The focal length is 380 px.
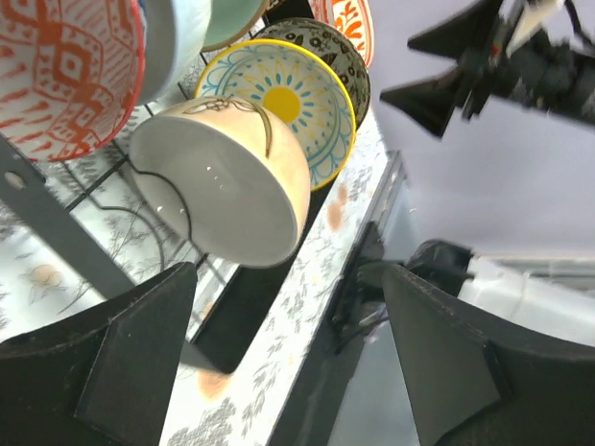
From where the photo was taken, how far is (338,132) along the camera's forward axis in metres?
0.287

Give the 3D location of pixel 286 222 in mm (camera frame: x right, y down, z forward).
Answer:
(-6, -1, 210)

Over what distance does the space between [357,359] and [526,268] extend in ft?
1.435

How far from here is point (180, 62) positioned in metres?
0.168

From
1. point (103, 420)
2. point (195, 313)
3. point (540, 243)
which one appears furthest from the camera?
point (540, 243)

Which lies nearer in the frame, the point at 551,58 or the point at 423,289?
the point at 423,289

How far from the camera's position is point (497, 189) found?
2.276 feet

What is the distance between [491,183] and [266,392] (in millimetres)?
557

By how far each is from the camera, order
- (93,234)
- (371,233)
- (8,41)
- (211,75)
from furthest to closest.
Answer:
(371,233), (211,75), (93,234), (8,41)

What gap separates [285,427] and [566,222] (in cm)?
61.8

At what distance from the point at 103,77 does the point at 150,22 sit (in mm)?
45

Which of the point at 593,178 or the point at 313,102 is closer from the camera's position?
the point at 313,102

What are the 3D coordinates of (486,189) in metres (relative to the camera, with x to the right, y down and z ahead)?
(0.352, -0.063, 0.704)

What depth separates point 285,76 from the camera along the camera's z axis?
294mm

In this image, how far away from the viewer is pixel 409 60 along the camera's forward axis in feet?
1.963

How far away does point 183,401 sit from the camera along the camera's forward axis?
0.286m

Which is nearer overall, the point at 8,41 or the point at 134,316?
the point at 134,316

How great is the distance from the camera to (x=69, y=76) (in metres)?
0.178

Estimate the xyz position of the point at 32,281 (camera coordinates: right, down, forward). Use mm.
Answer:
(-147, 32, 203)

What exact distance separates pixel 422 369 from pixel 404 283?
0.028m

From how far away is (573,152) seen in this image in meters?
0.596

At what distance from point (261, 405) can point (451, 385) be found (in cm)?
31.7

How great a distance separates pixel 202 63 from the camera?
0.315 metres
